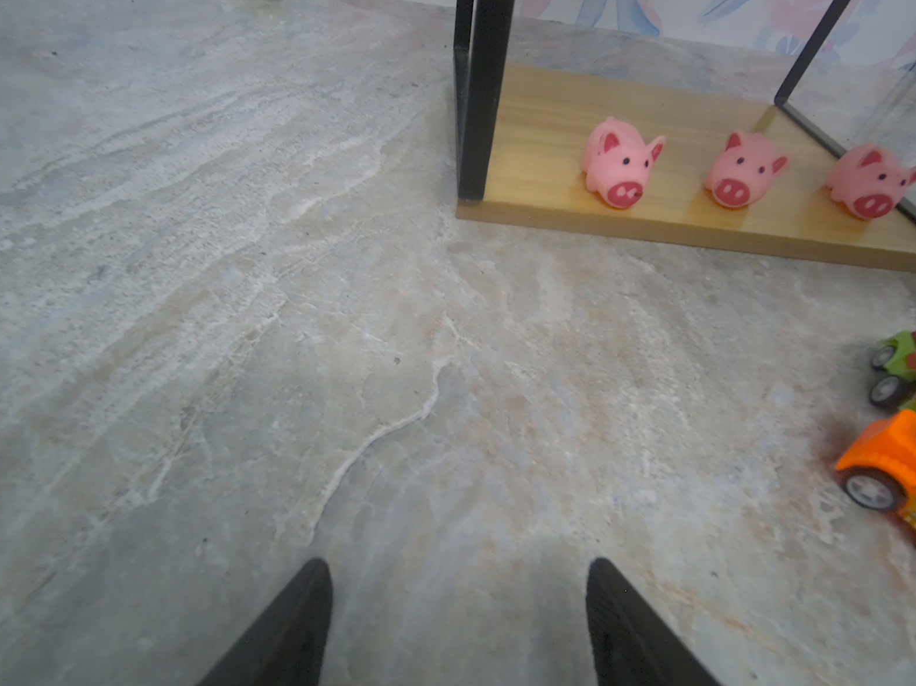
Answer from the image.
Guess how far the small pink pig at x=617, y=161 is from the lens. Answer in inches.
~7.6 inches
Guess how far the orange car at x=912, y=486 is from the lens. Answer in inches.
~4.8 inches
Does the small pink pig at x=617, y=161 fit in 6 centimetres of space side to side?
yes
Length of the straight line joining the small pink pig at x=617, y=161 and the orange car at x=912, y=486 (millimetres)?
~158 millimetres
